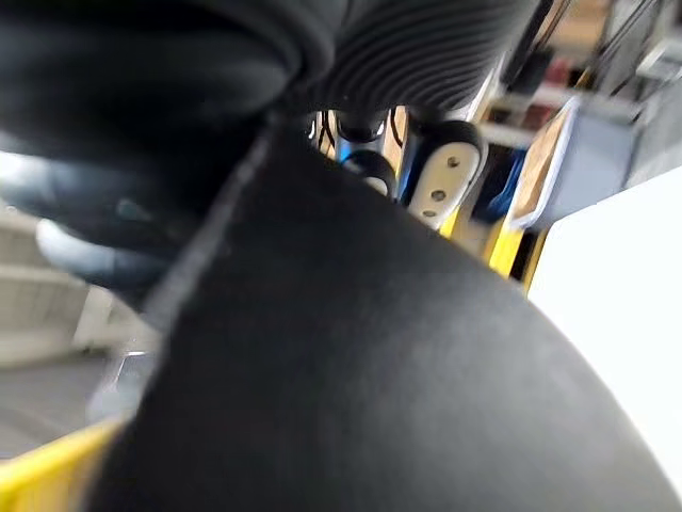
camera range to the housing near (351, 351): 0.052m
